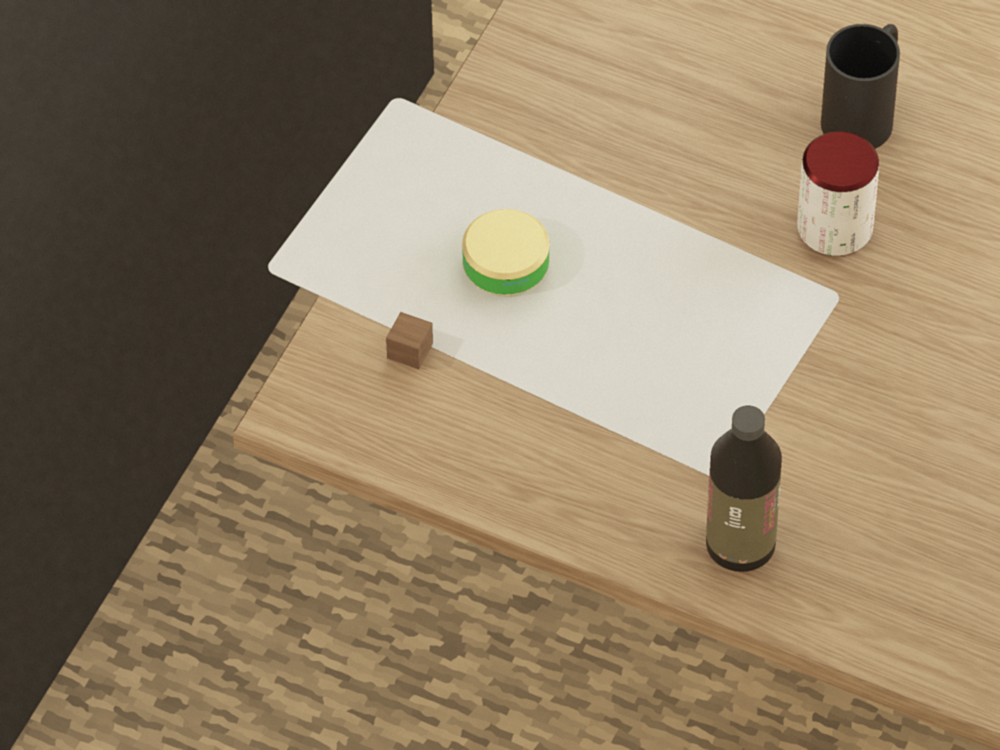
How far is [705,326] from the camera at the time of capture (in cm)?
425.3

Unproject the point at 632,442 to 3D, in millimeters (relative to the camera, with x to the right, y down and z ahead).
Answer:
(125, 64, 4176)

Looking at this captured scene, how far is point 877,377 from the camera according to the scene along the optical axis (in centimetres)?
421.7

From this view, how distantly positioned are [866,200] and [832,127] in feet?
0.48

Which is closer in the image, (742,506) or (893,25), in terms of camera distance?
(742,506)

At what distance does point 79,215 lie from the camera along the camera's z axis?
461.2 cm

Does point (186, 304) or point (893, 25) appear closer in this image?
point (893, 25)

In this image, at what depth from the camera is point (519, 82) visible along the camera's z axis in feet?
14.54

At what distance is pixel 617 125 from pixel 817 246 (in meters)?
0.25

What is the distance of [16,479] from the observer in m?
4.72

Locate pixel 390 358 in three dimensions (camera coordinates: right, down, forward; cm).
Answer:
(-10.5, -1.6, 423.3)

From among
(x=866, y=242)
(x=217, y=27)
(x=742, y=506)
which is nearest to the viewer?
(x=742, y=506)

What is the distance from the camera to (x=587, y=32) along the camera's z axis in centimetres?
446.8

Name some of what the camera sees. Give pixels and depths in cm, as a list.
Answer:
- mug (861, 82): 428.5 cm
- bottle (743, 493): 398.5 cm

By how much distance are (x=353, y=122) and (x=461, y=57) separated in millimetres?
291

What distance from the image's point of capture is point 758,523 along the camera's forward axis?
4.03m

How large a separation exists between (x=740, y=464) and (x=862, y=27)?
22.51 inches

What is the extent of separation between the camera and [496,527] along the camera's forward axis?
4.12m
